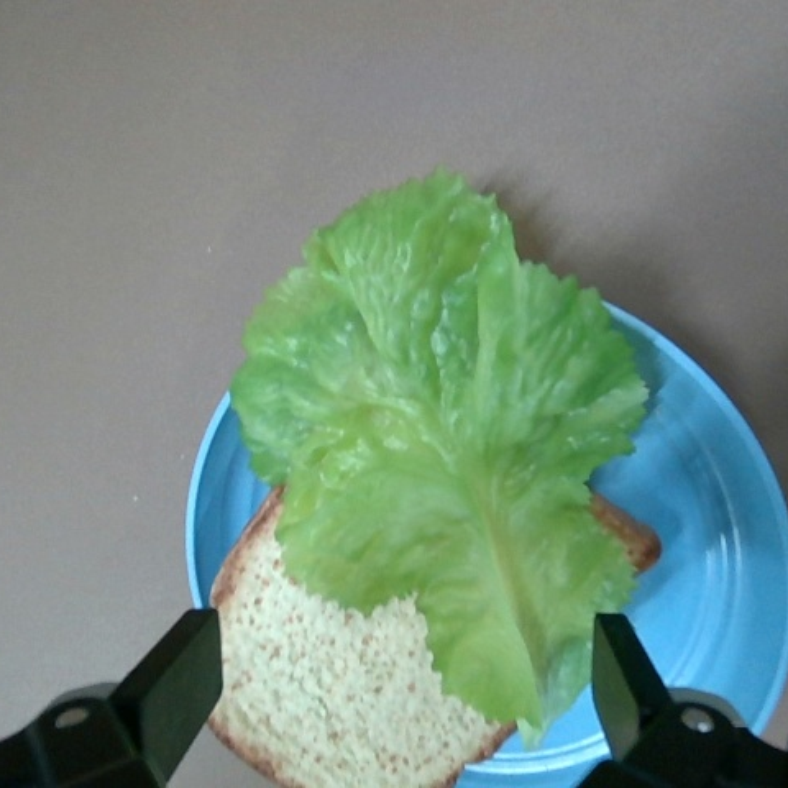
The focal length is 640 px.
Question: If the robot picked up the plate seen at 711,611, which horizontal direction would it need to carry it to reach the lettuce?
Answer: left

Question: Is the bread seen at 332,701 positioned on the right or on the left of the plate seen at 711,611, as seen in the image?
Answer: left

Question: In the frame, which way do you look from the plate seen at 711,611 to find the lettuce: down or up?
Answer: up

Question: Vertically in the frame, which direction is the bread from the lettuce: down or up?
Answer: down

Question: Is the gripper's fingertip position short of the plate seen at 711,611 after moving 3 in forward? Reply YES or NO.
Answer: NO

